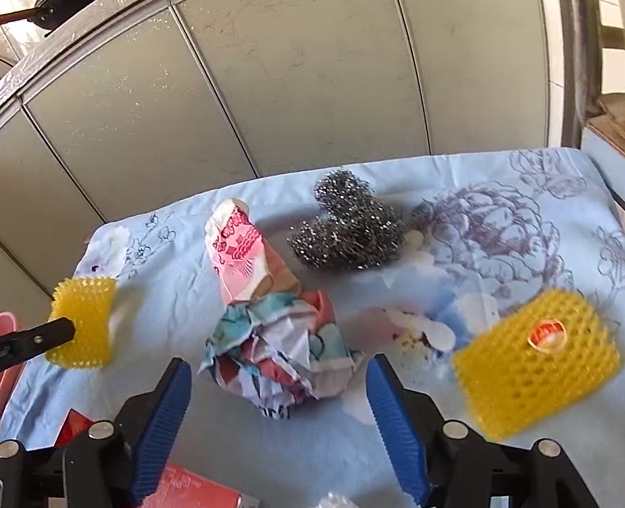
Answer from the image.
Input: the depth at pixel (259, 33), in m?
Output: 0.537 m
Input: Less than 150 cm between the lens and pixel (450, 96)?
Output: yes
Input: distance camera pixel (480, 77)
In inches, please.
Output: 24.9 in
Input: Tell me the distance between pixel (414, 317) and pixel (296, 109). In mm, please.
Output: 577 mm
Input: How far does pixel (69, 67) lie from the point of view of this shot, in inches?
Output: 19.1 in
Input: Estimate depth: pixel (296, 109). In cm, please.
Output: 65.2 cm
